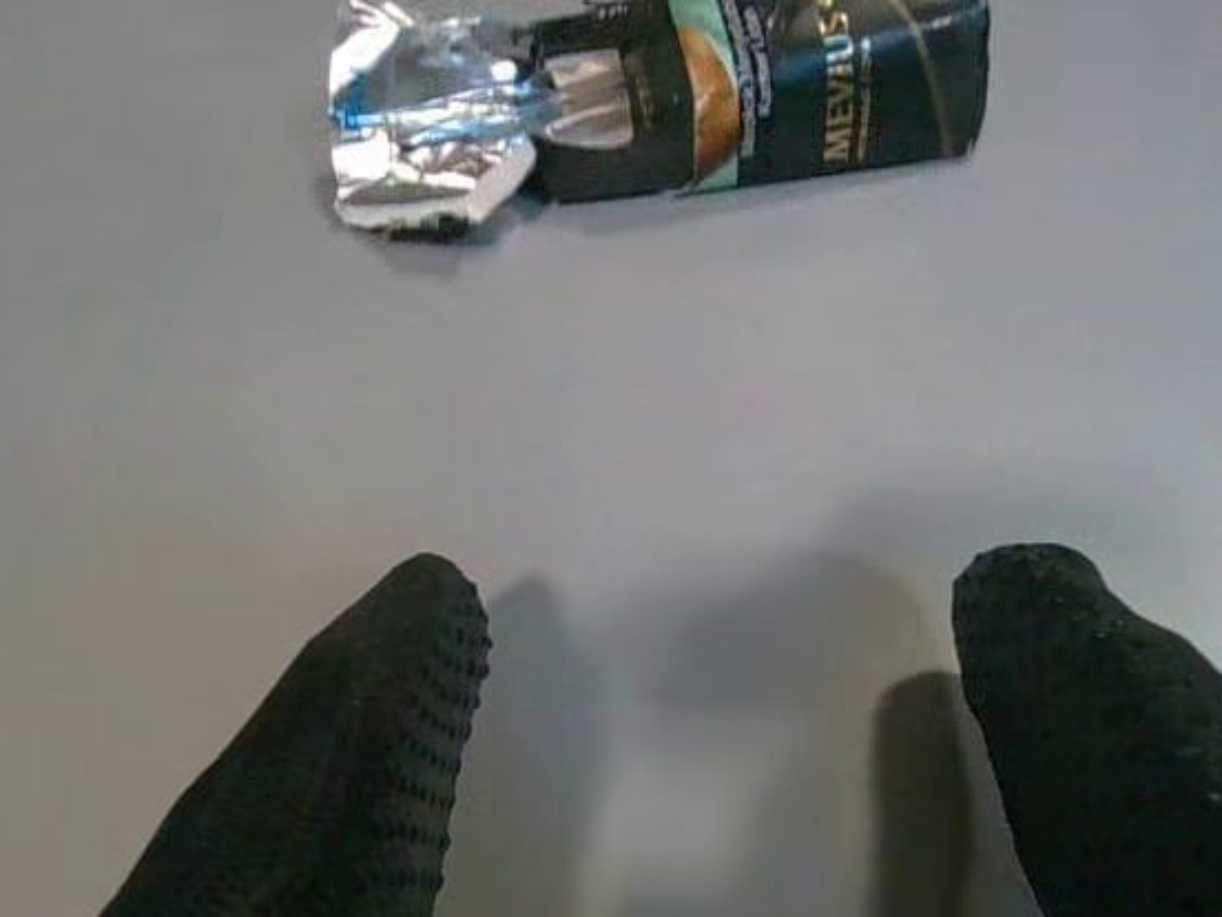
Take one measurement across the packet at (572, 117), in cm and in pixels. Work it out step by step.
Physical span ≈ 12.7 cm
Endpoints: (328, 117), (984, 117)
Apparent span = 984 - 328 = 656 px
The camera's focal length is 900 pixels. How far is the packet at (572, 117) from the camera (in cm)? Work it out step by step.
Distance = focal length * physical span / apparent span = 900 * 12.7 / 656 = 17.4 cm
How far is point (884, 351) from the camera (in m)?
0.139
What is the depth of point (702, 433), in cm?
13.1
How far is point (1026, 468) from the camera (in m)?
0.121
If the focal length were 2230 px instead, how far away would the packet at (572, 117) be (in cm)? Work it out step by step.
Distance = focal length * physical span / apparent span = 2230 * 12.7 / 656 = 43.2 cm
